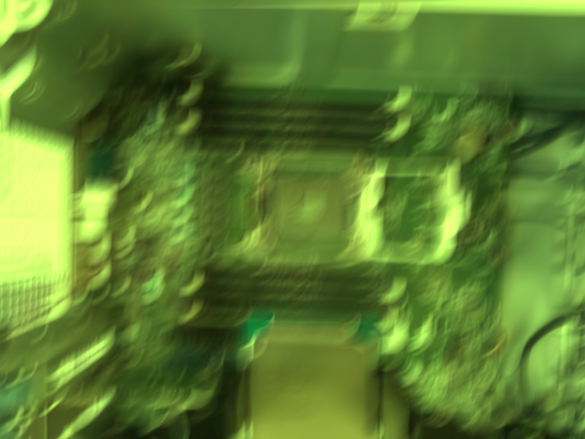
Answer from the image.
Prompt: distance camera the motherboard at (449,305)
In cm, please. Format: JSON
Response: {"answer_cm": 35.1}

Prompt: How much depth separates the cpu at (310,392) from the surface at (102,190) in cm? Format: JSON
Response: {"answer_cm": 15.9}

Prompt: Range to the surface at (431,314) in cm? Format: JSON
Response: {"answer_cm": 35.0}

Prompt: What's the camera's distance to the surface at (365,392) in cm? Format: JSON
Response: {"answer_cm": 15.5}

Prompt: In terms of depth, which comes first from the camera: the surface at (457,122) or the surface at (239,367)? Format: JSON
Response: {"answer": "surface at (239,367)"}

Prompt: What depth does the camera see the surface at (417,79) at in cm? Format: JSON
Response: {"answer_cm": 33.8}

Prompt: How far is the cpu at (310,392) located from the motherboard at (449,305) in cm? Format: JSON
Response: {"answer_cm": 22.6}

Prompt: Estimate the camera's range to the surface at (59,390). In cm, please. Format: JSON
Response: {"answer_cm": 25.5}

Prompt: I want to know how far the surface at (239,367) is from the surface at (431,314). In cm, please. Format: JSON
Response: {"answer_cm": 23.4}

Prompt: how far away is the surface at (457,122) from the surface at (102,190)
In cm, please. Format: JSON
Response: {"answer_cm": 25.8}

